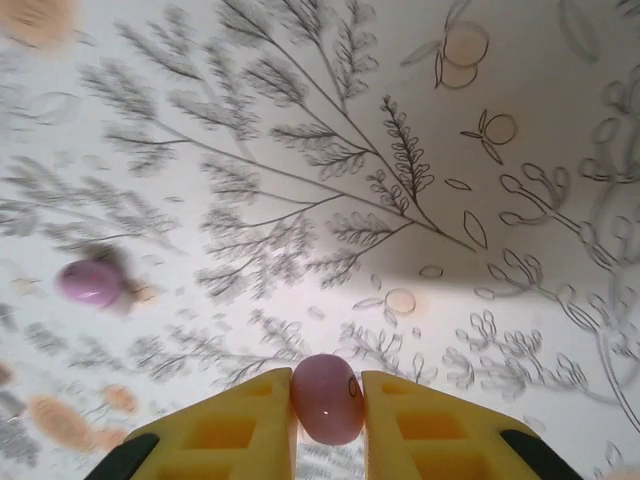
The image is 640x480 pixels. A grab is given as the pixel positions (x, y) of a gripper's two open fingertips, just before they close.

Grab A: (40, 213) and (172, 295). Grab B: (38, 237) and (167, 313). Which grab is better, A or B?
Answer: B

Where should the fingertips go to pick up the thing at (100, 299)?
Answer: [[98, 309], [106, 238]]

